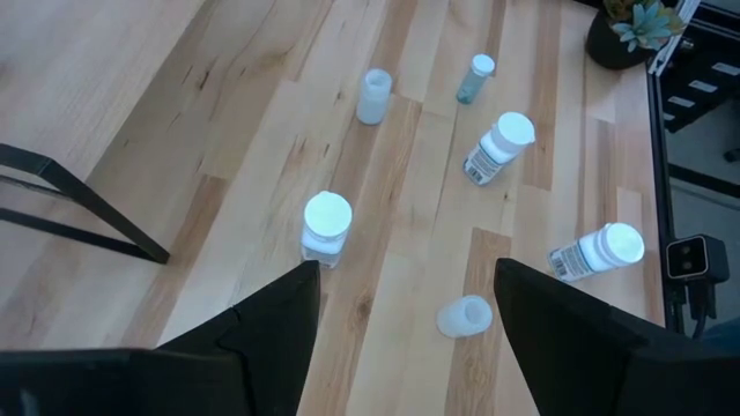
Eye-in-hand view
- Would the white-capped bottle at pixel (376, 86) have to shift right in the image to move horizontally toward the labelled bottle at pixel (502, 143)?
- Yes.
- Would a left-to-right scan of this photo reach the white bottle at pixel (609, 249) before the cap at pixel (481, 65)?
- No.
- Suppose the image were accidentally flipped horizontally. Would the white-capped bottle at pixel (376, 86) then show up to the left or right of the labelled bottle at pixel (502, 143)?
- Right.
